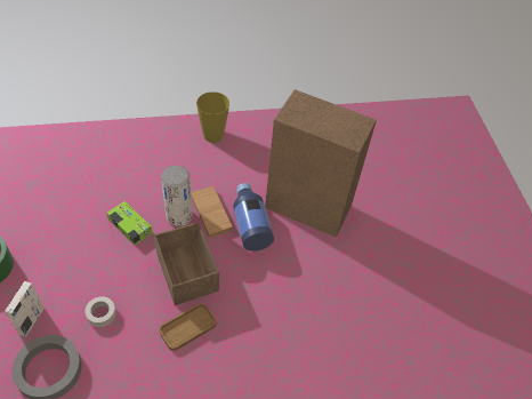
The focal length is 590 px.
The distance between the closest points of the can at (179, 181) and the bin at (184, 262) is 5 cm.
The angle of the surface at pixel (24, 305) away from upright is 1 deg.
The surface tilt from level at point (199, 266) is 1 deg.
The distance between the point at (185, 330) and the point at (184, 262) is 14 cm.
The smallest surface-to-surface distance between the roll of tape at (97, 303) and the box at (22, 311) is 8 cm.
